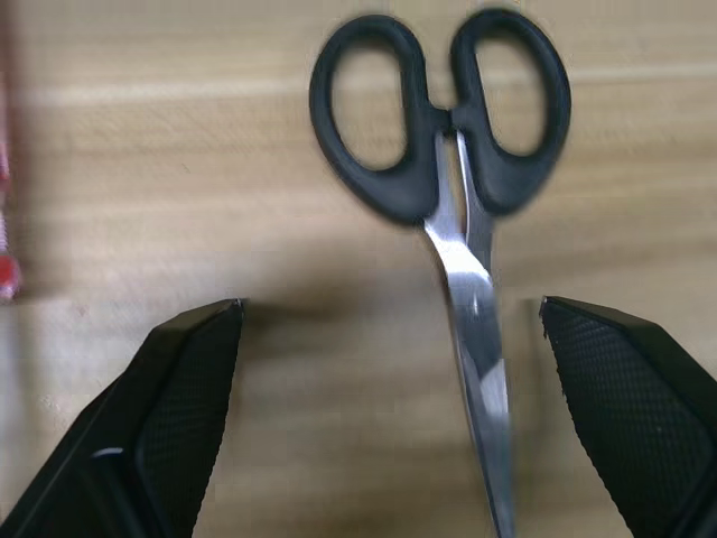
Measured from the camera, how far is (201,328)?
7.8 centimetres

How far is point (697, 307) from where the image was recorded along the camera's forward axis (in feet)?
0.380

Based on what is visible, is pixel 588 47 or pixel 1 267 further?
pixel 588 47

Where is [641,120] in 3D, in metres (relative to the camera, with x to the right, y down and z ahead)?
(0.077, -0.041, 0.119)

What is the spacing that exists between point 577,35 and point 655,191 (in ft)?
0.155

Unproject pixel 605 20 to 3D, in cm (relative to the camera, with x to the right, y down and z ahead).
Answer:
(6.8, -6.9, 11.9)

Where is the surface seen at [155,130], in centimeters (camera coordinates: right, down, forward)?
(-4.9, -3.4, 10.6)

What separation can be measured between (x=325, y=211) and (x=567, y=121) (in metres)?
0.066

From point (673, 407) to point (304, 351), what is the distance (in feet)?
0.237

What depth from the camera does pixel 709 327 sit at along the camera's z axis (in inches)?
4.54

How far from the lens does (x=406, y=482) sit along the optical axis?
10.4cm

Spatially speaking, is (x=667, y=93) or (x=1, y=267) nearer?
(x=1, y=267)

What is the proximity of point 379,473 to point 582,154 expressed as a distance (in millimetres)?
97

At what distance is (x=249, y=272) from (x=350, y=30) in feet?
0.210

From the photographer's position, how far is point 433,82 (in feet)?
0.372

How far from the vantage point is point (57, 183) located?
10.3 cm

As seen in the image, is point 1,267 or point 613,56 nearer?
point 1,267

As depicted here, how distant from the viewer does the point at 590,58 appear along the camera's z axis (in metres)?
0.118

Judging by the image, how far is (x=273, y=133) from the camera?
109mm

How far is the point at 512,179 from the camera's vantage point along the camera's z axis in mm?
109

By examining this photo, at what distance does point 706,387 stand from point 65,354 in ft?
0.404
